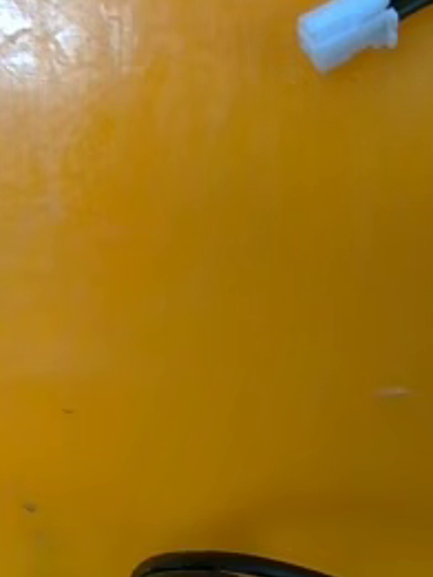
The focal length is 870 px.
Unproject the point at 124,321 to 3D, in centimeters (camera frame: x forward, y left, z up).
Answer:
(9.3, 1.0, -0.4)

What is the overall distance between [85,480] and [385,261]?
1.61 inches

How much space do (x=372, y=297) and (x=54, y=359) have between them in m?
0.035

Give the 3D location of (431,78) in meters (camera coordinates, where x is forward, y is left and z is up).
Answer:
(0.090, -0.022, 0.021)

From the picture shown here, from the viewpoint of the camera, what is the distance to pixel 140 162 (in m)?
0.090

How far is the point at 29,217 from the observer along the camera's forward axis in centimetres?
9.1

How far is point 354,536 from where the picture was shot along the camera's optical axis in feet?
0.325

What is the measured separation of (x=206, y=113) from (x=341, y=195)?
0.64 inches

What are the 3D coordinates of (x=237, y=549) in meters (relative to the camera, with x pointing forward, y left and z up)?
(0.099, -0.002, -0.030)

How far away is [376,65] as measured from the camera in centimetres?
8.9

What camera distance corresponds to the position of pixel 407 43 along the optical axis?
89 mm

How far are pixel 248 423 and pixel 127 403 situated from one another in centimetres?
1.4

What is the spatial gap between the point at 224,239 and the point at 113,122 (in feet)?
0.054

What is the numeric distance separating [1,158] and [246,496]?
4.5cm

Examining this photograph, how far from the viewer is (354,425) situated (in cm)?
9.6

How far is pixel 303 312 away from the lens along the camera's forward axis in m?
0.094

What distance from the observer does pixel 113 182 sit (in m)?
0.090

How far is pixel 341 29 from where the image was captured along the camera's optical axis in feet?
0.273
